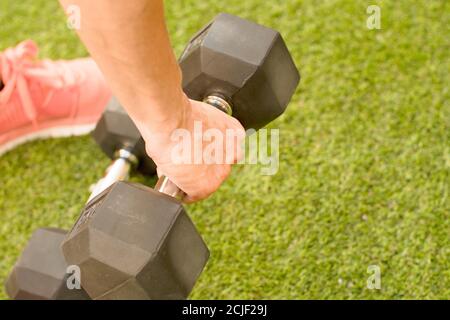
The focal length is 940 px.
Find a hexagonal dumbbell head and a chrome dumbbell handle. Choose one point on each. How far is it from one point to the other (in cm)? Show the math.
Hexagonal dumbbell head: at (136, 245), depth ≈ 85.4 cm
Chrome dumbbell handle: at (166, 181), depth ≈ 91.2 cm
Offset in the image plane ≈ 6.2 cm
Depth offset = 91.2 - 85.4 = 5.8 cm
Straight-line distance = √(offset in the image plane² + depth offset²) = √(6.2² + 5.8²) = 8.5 cm
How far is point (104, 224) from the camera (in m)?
0.867
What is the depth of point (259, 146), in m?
1.192
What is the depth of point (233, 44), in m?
0.970
